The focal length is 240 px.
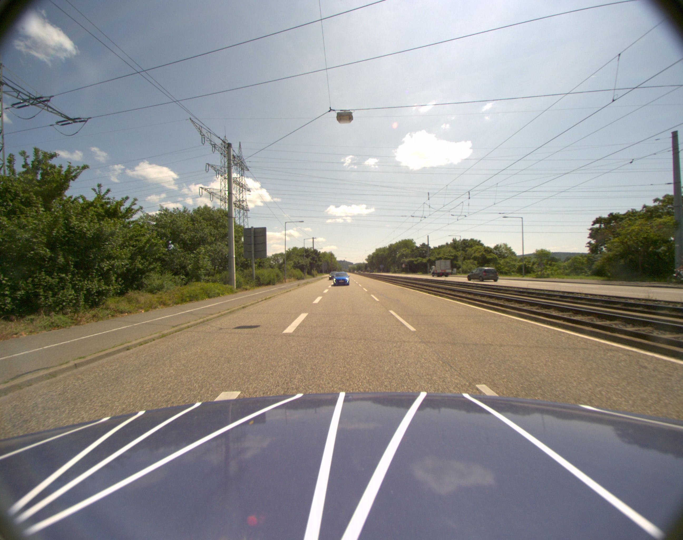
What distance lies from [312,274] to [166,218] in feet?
131

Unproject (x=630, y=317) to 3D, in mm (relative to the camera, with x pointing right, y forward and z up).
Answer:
(8366, 6969, -1287)

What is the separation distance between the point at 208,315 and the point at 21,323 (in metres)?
4.51

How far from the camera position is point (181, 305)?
38.1 ft

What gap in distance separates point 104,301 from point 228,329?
496cm

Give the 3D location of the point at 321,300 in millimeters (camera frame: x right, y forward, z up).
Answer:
(-1238, 14000, -1610)

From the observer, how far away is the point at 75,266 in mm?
7446

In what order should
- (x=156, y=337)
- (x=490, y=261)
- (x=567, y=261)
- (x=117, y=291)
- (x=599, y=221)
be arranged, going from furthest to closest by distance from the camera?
1. (x=490, y=261)
2. (x=567, y=261)
3. (x=599, y=221)
4. (x=117, y=291)
5. (x=156, y=337)

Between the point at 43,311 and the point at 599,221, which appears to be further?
the point at 599,221

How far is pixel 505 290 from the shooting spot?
15.8 m

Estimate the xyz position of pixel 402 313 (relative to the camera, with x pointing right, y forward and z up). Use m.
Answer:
(2.21, 8.91, -1.51)

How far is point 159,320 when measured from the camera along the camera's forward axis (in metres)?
8.48

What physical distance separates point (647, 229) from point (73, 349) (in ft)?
112

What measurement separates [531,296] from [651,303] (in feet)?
14.3

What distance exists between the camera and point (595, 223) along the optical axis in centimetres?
2691

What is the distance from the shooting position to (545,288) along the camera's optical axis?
1666 cm

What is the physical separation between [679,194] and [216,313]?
3251 centimetres

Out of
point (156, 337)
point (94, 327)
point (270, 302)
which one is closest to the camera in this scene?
point (156, 337)

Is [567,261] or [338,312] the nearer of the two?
[338,312]

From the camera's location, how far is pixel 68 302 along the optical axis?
705cm

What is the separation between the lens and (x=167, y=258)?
22127 millimetres

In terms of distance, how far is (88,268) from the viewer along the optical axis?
768cm

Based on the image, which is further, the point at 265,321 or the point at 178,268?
the point at 178,268
